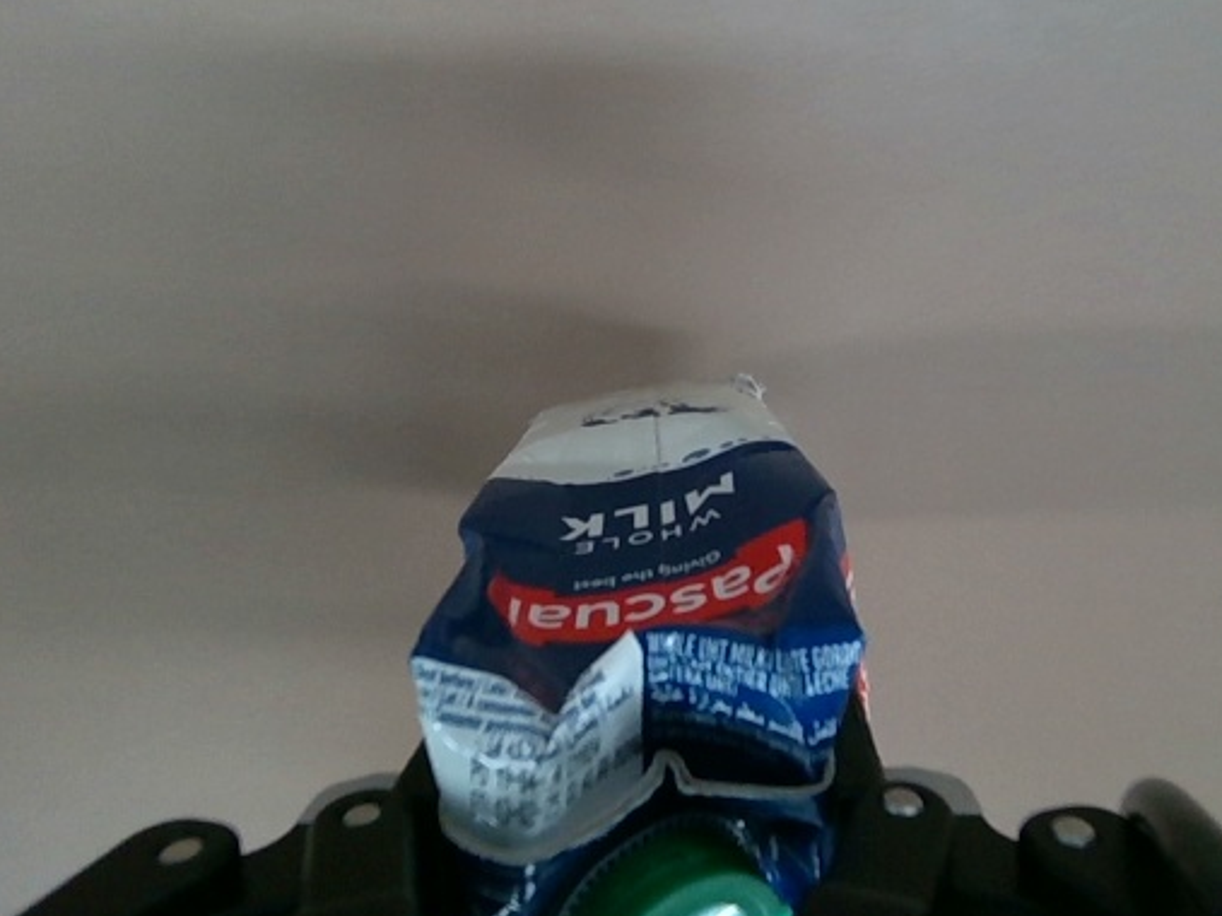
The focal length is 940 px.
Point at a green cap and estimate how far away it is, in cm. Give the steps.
Pixel: (680, 890)
Opposite edges: (577, 888), (770, 888)
Size in the image = 770 - 577 = 193 px
Actual size: about 2.3 cm
Distance from the camera = focal length * actual size / size in the image = 940 * 2.3 / 193 = 11.2 cm
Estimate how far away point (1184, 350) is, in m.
0.38
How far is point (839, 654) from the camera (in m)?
0.11
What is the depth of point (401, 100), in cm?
34.5
